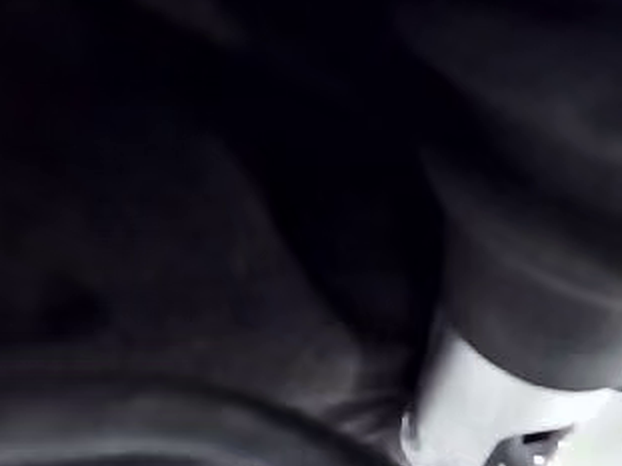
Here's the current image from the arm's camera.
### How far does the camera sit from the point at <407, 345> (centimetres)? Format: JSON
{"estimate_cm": 9.4}

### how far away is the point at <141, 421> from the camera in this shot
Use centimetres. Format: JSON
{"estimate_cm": 10.7}

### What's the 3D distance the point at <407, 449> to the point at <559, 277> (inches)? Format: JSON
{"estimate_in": 2.3}

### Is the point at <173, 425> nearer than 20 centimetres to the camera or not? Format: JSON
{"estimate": true}

